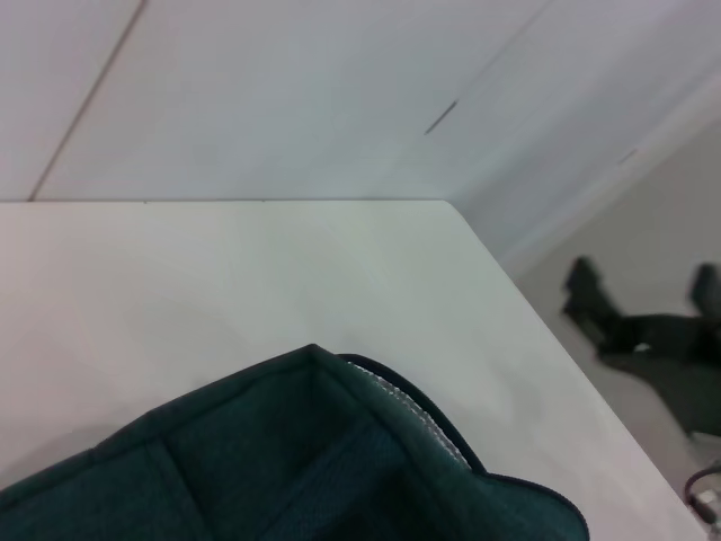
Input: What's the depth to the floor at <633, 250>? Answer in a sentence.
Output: It's about 1437 mm away.
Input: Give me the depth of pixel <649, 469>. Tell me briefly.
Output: Close to 817 mm.
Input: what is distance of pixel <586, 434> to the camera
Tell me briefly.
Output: Looks like 762 mm.
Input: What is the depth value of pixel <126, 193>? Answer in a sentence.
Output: Pixel <126, 193> sits about 494 mm away.
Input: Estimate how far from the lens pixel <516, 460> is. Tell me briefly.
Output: 637 mm from the camera.
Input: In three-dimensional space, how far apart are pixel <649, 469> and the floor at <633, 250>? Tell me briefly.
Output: roughly 719 mm
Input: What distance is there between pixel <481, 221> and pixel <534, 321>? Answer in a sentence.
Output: It comes to 265 mm.
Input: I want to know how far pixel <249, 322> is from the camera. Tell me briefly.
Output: Roughly 512 mm from the viewpoint.
